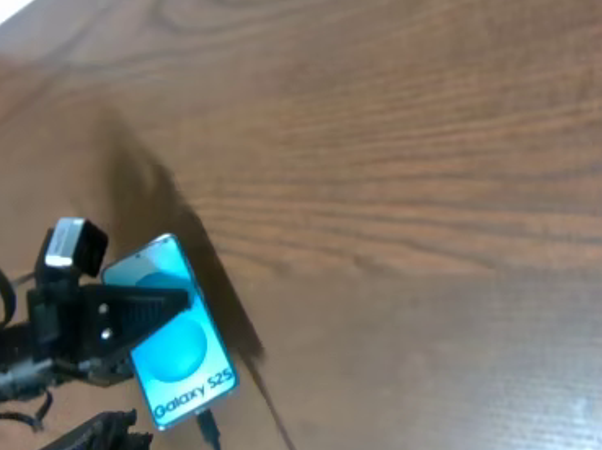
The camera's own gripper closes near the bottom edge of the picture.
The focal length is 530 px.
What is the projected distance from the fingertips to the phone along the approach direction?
0.261 m.
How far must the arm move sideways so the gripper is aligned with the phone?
Left: 0.154 m.
